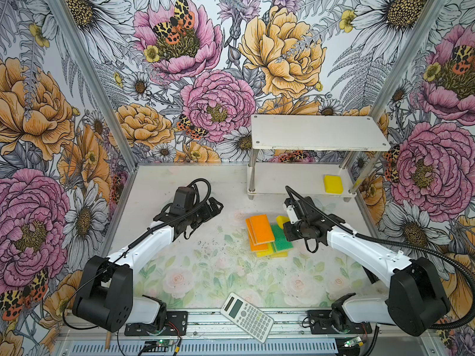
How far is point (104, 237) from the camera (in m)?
1.007
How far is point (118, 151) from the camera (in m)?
1.144
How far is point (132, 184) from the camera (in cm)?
116.0
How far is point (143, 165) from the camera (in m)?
1.265
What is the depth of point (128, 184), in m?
1.223
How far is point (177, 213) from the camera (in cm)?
68.3
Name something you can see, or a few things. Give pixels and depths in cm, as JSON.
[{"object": "white two-tier shelf", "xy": [267, 178], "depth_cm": 108.2}]
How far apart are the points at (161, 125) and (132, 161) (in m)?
0.300
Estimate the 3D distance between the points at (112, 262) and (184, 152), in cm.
84.6
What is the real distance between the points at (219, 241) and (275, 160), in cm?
59.0
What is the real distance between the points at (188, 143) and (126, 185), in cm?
40.6
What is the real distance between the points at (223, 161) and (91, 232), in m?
0.719
